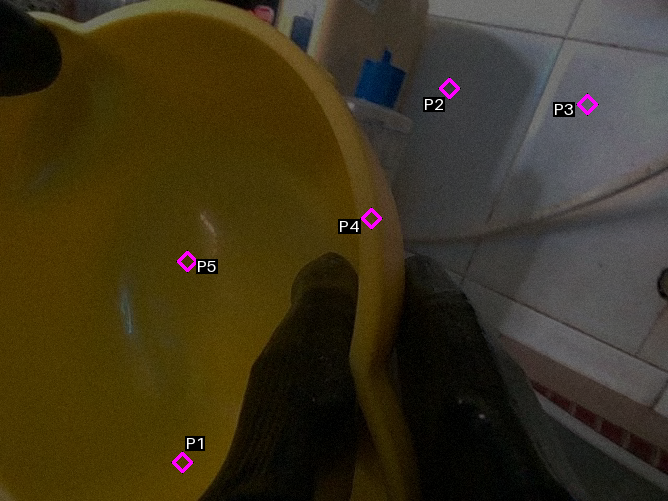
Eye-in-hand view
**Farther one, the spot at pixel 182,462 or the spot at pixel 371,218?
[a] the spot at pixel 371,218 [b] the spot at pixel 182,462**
b

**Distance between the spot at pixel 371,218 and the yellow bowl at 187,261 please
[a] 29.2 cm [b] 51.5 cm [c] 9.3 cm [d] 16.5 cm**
c

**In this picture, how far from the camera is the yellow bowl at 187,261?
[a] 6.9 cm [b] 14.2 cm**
b

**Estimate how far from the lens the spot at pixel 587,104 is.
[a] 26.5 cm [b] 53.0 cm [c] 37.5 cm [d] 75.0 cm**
c

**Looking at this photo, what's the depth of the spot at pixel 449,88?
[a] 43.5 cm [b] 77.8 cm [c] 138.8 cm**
a

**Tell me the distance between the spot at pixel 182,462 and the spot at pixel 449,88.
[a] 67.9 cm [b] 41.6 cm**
b

